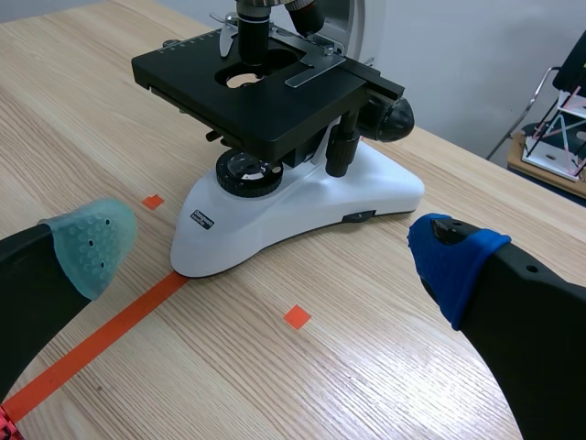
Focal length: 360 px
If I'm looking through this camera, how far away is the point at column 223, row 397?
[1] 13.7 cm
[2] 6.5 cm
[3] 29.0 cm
[3]
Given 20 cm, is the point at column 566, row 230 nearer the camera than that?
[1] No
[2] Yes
[1]
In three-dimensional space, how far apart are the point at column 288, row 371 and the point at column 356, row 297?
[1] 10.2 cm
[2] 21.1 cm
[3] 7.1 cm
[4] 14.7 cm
[1]
